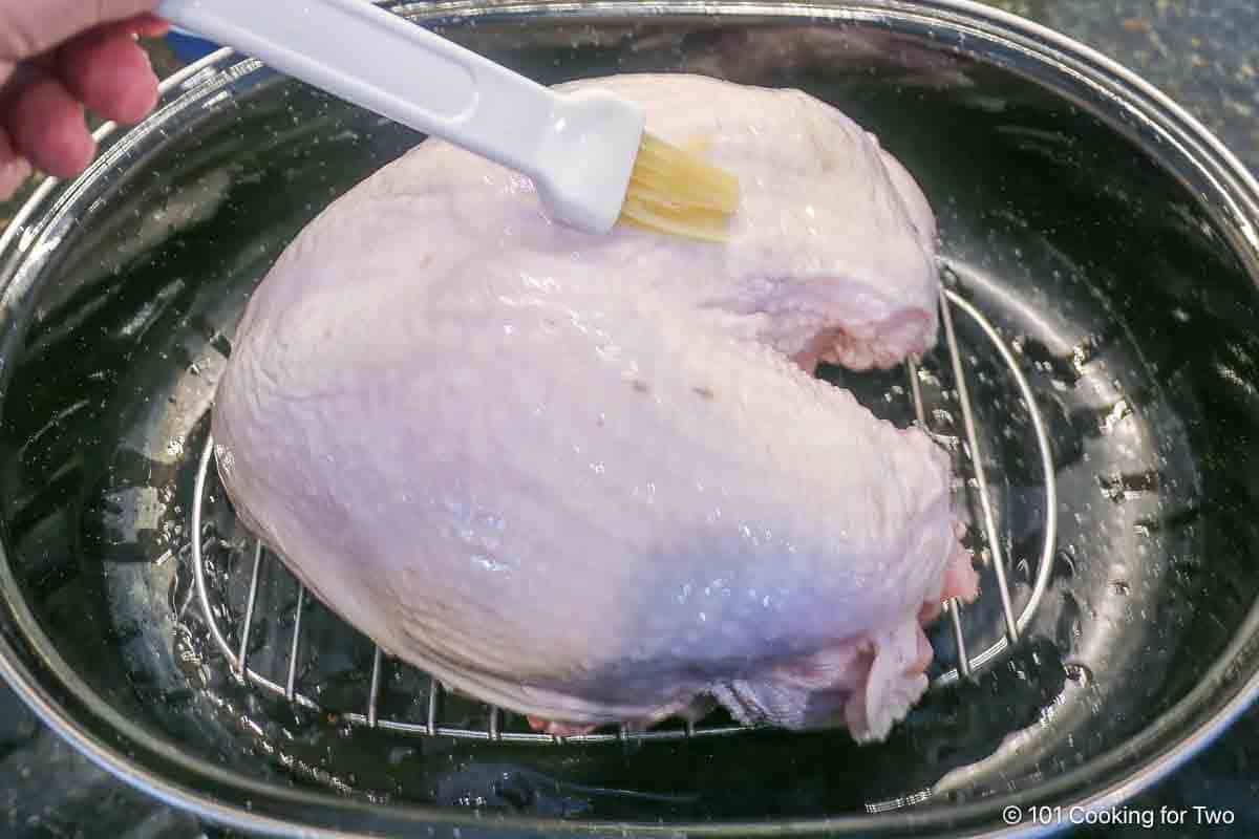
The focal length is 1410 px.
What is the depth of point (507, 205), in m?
0.442
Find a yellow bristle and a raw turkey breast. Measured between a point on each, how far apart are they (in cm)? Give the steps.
Yellow bristle: at (680, 191), depth ≈ 43.4 cm
Raw turkey breast: at (610, 428), depth ≈ 41.3 cm
Offset in the image plane ≈ 7.6 cm
Depth offset = 43.4 - 41.3 = 2.1 cm
Total distance = √(offset in the image plane² + depth offset²) = √(7.6² + 2.1²) = 7.9 cm
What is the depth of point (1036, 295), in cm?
59.3
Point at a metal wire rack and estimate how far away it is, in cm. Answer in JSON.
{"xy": [686, 730], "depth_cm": 48.4}
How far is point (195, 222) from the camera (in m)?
0.565
